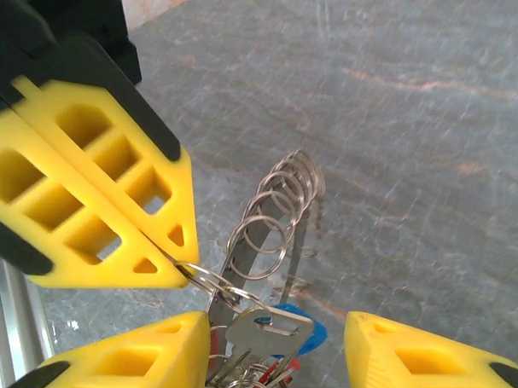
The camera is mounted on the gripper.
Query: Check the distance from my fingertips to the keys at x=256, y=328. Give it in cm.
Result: 1.5 centimeters
